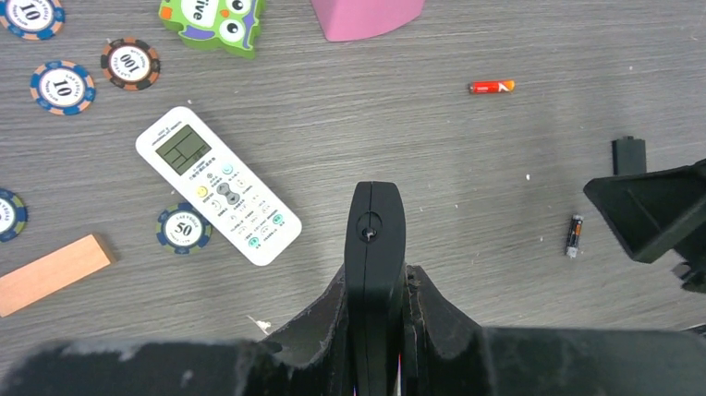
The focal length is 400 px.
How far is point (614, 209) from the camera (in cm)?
27.5
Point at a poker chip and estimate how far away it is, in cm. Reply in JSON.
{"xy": [61, 82], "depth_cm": 29.0}
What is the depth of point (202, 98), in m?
0.316
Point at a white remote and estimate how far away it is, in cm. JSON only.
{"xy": [180, 147], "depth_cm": 29.5}
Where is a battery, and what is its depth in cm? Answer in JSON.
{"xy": [572, 242], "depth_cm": 39.6}
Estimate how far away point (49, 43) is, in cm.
29.1
